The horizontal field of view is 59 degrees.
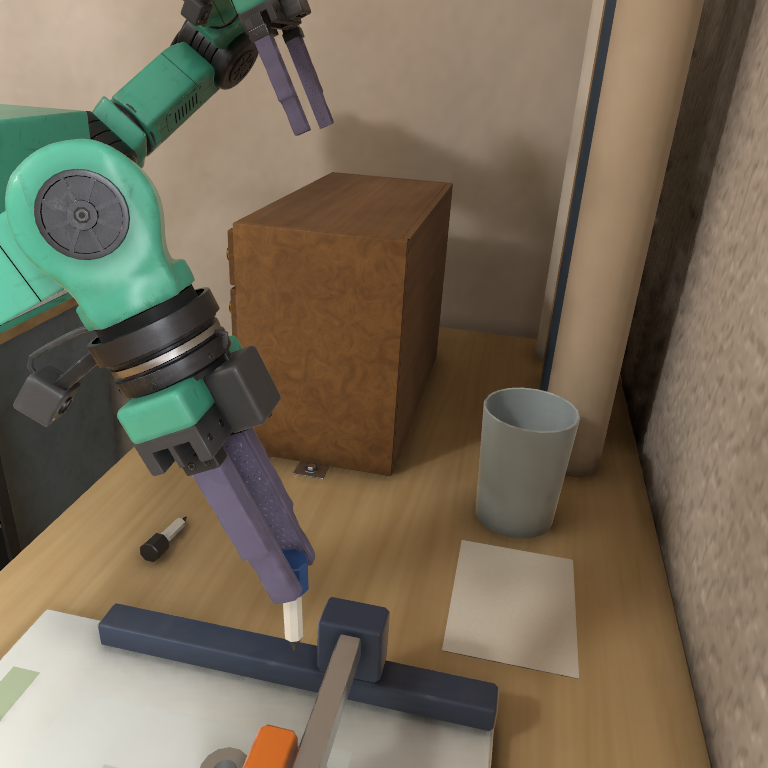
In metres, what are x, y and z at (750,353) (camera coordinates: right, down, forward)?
(0.309, -0.026, 0.577)

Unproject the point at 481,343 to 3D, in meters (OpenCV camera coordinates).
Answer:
(0.183, -0.076, 1.280)

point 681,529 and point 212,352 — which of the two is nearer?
point 212,352

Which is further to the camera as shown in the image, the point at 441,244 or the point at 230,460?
the point at 441,244

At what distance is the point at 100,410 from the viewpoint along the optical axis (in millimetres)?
1587

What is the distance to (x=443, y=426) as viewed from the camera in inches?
38.79

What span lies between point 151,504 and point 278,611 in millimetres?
229

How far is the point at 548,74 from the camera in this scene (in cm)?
116.1

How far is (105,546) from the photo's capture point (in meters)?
0.714

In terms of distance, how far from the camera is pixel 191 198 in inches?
54.72

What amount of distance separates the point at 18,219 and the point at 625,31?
2.012 feet

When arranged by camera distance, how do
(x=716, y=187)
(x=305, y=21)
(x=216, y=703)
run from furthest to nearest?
(x=305, y=21) → (x=716, y=187) → (x=216, y=703)

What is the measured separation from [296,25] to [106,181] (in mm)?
554

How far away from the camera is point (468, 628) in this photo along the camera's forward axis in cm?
63.8

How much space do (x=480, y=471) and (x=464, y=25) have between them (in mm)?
804

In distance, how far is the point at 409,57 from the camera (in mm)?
1195

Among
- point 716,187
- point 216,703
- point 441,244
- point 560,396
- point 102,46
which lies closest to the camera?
point 216,703

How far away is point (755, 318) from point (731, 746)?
335 mm

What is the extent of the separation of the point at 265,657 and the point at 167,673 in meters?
0.084

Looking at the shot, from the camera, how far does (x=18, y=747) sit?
1.600ft

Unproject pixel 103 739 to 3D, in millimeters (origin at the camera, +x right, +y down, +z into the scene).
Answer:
(-204, 258, 496)

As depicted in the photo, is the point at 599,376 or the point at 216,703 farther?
the point at 599,376

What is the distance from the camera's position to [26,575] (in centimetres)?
67.0
